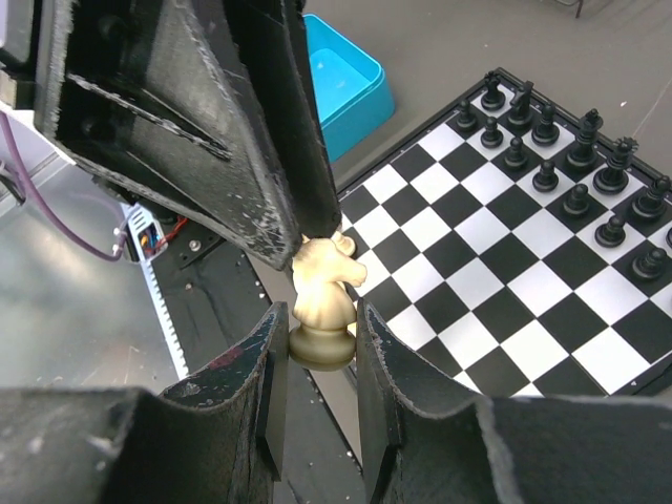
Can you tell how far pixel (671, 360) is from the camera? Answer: It's about 28.7 centimetres away.
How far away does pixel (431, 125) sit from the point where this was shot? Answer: 44.2 centimetres or so.
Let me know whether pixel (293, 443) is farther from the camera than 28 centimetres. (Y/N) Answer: Y.
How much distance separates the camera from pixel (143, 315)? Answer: Its depth is about 49.7 centimetres.
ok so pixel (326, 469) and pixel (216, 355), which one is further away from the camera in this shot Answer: Pixel (216, 355) is further away.
